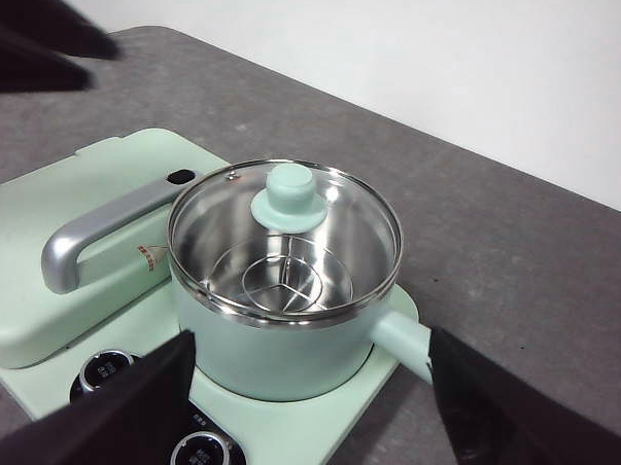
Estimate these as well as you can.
> What's the spatial distance between the spot at [169, 316] and the spot at [420, 47] (centimeters)? Round it. Number only.
54
> What is the direct line distance between the spot at [114, 146] and the spot at [385, 362] (centimeters)? Round it. Number only.
34
> Find the depth of the spot at [529, 265]. Measure in centimeters. Round it. Number only.
52
> Estimate how far the spot at [11, 231] lies from the spot at [529, 265] in the physical scene. Measure in centimeters. Round it. Number only.
50
> distance camera the spot at [11, 231]
Measure in centimeters. Round it. Number only.
36
> Which one is closer up, the spot at [369, 341] or the spot at [420, 47]?
spot at [369, 341]
